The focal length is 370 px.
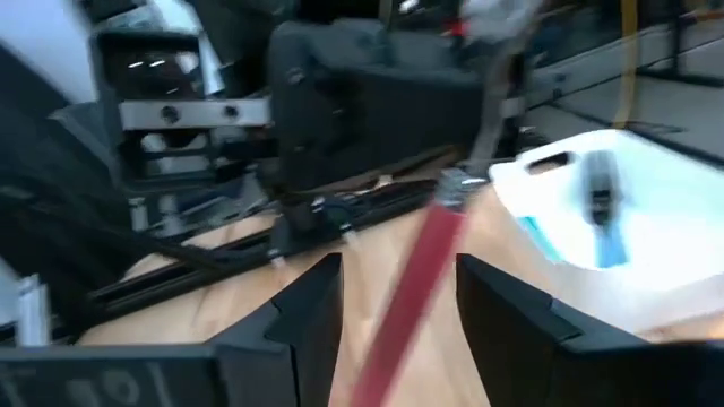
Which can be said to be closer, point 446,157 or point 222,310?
point 446,157

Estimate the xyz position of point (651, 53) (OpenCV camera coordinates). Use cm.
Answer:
(227.6, -121.1, 293.2)

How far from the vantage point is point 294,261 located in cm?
51.5

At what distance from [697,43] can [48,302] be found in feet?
13.427

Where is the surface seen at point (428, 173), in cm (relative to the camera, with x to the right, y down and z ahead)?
(2.0, -1.0, 12.5)

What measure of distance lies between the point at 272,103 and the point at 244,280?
1.428 ft

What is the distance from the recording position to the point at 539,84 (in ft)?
10.497

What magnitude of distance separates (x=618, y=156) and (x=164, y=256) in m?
0.570

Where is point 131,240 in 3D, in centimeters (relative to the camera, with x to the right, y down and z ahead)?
(-31.3, 4.8, 48.1)

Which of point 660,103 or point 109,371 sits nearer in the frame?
point 109,371

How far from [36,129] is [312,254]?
2.386m

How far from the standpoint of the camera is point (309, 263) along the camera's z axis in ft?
1.638

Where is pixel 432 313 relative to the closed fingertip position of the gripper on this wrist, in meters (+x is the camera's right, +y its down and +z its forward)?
(0.052, 0.089, 0.250)

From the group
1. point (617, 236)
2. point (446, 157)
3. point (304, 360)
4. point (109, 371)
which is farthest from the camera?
point (617, 236)

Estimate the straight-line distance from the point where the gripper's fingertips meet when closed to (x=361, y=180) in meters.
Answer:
0.034

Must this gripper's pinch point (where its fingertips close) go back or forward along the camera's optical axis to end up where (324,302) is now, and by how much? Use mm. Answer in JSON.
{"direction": "back", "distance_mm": 33}

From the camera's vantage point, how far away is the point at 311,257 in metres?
0.512

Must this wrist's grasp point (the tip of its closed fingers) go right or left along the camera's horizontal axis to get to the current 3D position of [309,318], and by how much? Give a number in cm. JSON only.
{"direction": "left", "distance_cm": 2.1}

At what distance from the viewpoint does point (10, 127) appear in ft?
6.349

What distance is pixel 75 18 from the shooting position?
2.666 m

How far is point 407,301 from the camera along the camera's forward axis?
0.349 ft

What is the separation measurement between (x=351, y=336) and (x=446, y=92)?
12.59 inches

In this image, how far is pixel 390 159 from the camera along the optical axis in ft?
0.365

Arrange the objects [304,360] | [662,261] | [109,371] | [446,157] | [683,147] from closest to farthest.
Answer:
1. [109,371]
2. [304,360]
3. [446,157]
4. [662,261]
5. [683,147]

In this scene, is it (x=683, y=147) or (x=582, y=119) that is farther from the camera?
(x=582, y=119)

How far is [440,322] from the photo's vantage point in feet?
1.137

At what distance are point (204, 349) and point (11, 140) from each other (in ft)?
8.691
